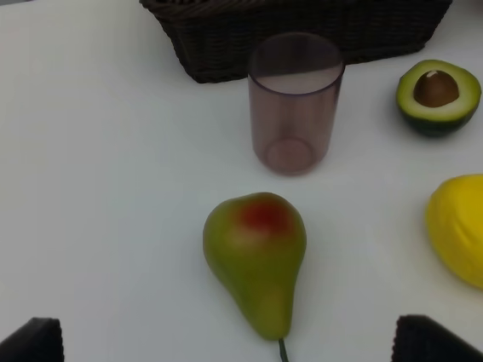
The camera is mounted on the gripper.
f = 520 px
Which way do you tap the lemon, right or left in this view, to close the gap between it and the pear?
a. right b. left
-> b. left
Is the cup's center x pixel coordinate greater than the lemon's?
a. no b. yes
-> a. no
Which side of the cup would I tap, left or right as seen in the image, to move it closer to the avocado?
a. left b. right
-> a. left
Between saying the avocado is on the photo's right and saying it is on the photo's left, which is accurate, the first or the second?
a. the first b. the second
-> a. the first
